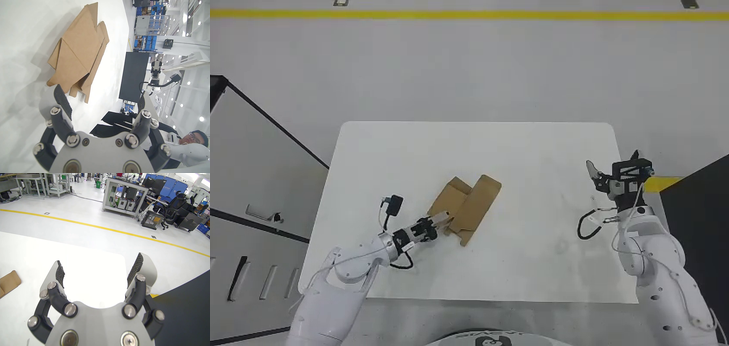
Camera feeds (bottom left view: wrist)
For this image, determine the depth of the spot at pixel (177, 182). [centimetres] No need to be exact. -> The spot at pixel (177, 182) sits about 385 cm away.
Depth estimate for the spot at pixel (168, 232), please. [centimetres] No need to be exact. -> I'd say 255 cm.
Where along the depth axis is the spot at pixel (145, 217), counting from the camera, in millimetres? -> It's about 2324 mm away.
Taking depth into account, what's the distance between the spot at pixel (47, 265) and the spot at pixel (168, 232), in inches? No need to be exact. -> It comes to 136 in.
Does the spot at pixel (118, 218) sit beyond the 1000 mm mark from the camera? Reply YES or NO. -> YES.
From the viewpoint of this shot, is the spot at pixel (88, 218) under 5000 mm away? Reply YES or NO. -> YES.
